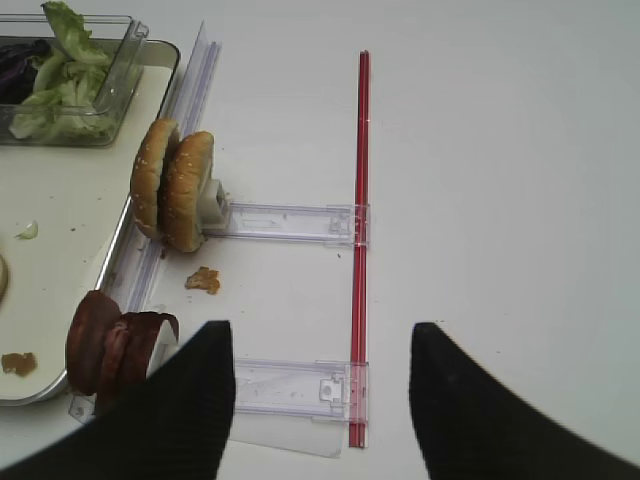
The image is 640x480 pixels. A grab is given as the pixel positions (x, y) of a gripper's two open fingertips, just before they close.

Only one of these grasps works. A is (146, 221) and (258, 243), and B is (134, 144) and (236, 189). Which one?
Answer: B

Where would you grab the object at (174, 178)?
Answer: [[128, 167], [225, 179]]

